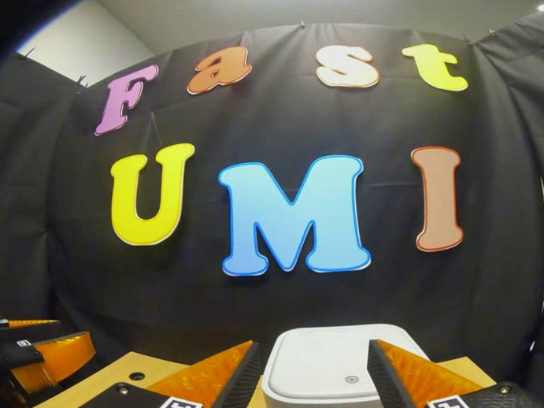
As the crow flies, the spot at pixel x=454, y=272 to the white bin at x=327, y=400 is 0.528 metres.
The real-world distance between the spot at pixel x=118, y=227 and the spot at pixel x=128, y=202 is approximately 0.088 metres.
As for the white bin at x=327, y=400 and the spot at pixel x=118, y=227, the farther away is the spot at pixel x=118, y=227.
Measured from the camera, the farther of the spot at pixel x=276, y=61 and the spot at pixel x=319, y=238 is the spot at pixel x=276, y=61.
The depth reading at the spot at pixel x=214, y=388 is 0.080 metres.
